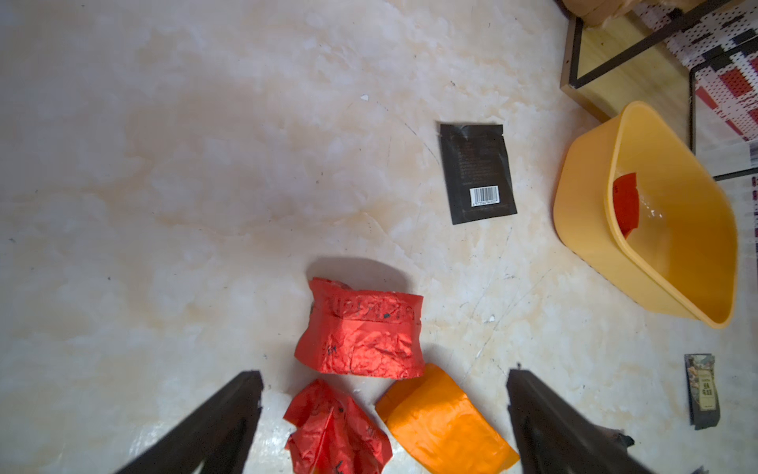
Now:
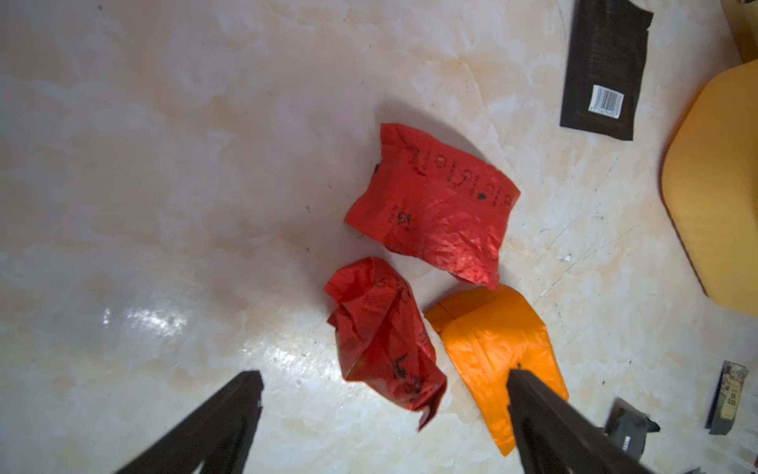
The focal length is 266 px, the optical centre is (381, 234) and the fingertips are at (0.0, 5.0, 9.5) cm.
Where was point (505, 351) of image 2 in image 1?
[439, 423]
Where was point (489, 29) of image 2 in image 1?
[376, 183]
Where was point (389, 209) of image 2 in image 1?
[320, 346]
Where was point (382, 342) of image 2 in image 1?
[326, 453]
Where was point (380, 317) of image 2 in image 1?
[319, 436]
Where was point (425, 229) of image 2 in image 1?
[349, 353]
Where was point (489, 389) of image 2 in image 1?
[437, 457]
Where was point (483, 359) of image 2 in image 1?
[424, 435]
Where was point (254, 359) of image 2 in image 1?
out of view
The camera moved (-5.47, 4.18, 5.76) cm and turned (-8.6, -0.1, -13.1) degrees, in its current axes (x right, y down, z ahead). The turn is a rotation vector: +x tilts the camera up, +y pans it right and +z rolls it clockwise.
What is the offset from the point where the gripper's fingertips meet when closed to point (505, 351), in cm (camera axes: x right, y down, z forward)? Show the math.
Match in image 1: (439, 423)
Lens distortion: small
With the camera's turn undone = (439, 423) rotated by (8.6, 0.1, 13.1) degrees = (398, 376)
Disparity in x = 398 - 505 = -107 px
Pixels from centre = 398 - 381 = 17 px
Depth = (focal length · move right - pixels from centre · move ahead) / disparity = (266 · (-5.47) - 17 · 5.76) / (-107) = (-1455.02 - 97.92) / (-107) = -1552.94 / (-107) = 14.5 cm
Right of the camera ≈ 6.8 cm
Down from the camera ≈ 6.0 cm
From the fingertips = (right, down, depth) - fingertips = (6.8, 6.0, 14.5) - (0.0, 5.0, 9.5) = (6.8, 1.0, 5.0) cm
If I closed now, would that point be between the fingertips? no
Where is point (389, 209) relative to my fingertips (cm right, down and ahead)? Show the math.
Match in image 1: (320, 346)
Lens distortion: small
With the camera's turn undone = (320, 346) rotated by (8.6, 0.1, 13.1) degrees = (305, 286)
Disparity in x = 305 - 389 = -84 px
Pixels from centre = 305 - 381 = -76 px
Depth = (focal length · move right - pixels from centre · move ahead) / disparity = (266 · (-5.47) - (-76) · 5.76) / (-84) = (-1455.02 - (-437.76)) / (-84) = -1017.26 / (-84) = 12.1 cm
Right of the camera = (x - centre x) · depth / focal length = (389 - 381) · 12.1 / 266 = 0.4 cm
Down from the camera = (y - centre y) · depth / focal length = (209 - 234) · 12.1 / 266 = -1.1 cm
From the fingertips = (right, down, depth) - fingertips = (0.4, -1.1, 12.1) - (0.0, 5.0, 9.5) = (0.4, -6.1, 2.6) cm
If I closed now, would that point be between the fingertips? no
